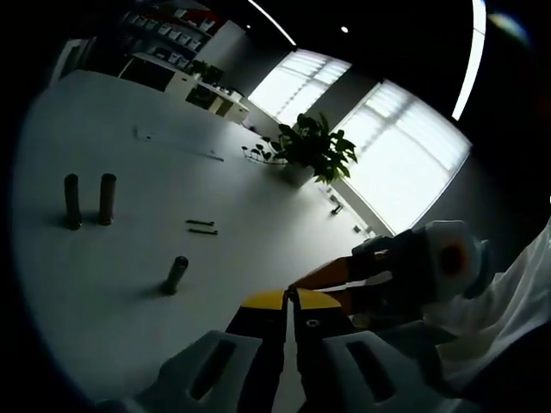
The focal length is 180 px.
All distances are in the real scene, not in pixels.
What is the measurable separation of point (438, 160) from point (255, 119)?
3.475m

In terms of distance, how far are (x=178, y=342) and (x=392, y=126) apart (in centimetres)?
284.0

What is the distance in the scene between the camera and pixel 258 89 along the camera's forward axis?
360.7cm

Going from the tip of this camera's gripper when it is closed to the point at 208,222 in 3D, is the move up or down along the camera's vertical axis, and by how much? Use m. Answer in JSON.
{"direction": "up", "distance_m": 0.036}

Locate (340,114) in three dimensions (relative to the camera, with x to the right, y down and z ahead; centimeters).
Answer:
(82.7, -147.2, 244.1)

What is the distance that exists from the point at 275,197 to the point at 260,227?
0.216 meters

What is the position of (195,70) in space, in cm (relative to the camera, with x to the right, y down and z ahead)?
(-157.0, -239.3, 212.4)

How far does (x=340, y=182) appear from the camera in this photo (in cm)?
244.3

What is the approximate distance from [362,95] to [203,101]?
3.405 m

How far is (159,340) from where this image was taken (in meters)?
0.110

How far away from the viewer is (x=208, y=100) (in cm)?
319.2

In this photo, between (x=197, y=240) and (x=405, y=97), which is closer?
(x=197, y=240)

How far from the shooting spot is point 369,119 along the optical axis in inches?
88.11

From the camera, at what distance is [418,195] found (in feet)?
6.115

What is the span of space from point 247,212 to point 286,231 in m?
0.121

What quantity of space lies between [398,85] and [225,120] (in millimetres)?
2646

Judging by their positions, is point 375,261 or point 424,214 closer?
point 375,261

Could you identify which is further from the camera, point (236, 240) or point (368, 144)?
point (368, 144)

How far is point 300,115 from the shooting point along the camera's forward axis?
81.3 cm

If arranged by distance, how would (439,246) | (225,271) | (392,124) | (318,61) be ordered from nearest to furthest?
(439,246), (225,271), (392,124), (318,61)

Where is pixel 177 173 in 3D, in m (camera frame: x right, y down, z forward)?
(-0.231, -0.077, 0.327)

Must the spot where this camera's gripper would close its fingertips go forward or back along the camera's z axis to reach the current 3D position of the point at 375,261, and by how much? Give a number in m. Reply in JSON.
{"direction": "forward", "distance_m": 0.024}

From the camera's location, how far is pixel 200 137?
0.540 m

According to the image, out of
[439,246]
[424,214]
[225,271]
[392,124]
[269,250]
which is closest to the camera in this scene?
[439,246]

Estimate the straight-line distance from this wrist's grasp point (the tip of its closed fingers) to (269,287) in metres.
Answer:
0.185

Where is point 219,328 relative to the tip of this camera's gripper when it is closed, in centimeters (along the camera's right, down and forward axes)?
(-8.4, 8.3, 5.6)

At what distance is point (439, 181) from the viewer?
5.587ft
